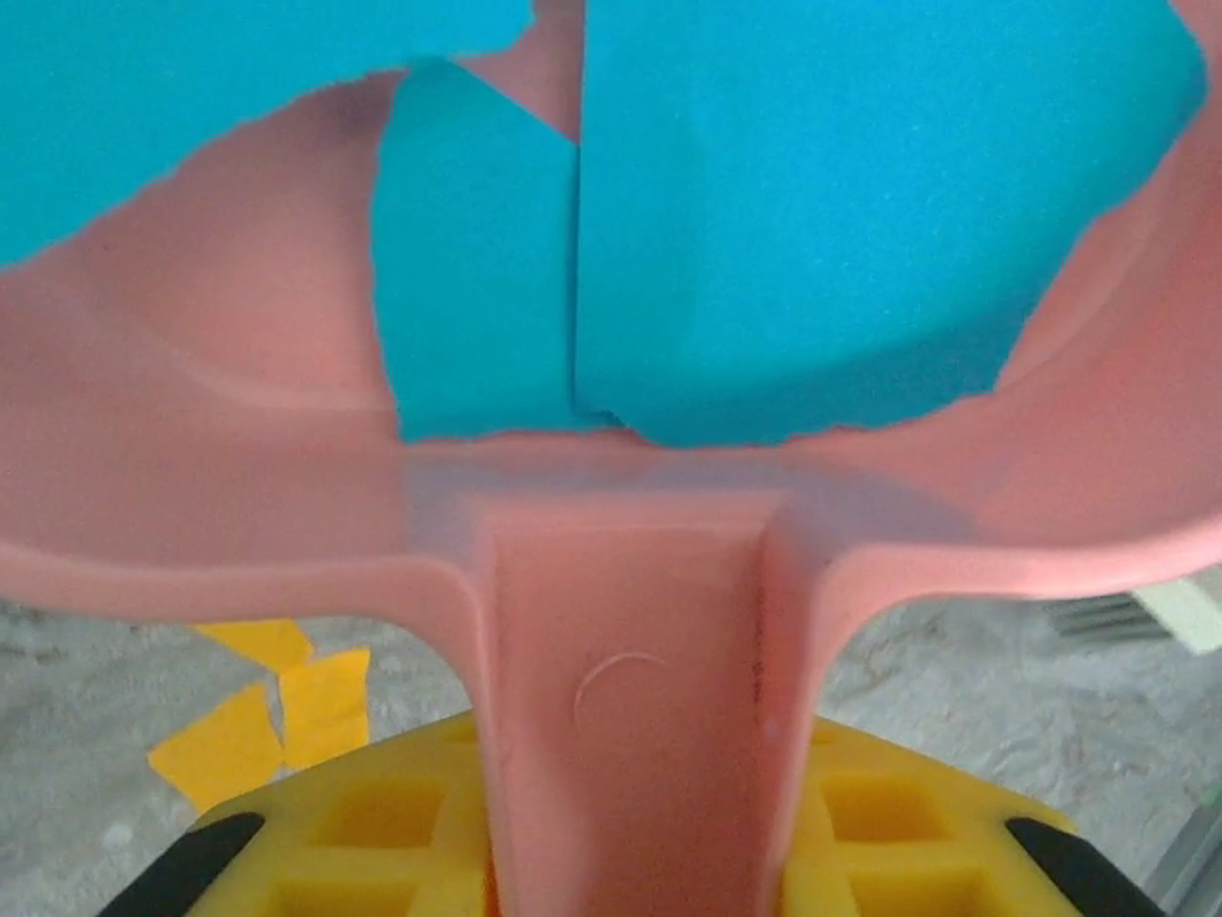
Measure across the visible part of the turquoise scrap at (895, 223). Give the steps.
True span ~ 5.2 cm
Edge pixels: (581, 223), (1089, 223)
Span in pixels = 1089 - 581 = 508 px
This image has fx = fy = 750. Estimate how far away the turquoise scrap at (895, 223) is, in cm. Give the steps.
Depth = focal length * true span / span in pixels = 750 * 5.2 / 508 = 7.7 cm
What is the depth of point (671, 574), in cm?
6.1
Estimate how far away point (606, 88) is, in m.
0.070
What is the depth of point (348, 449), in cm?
7.5
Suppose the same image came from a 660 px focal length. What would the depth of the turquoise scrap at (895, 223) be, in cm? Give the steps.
Depth = focal length * true span / span in pixels = 660 * 5.2 / 508 = 6.8 cm
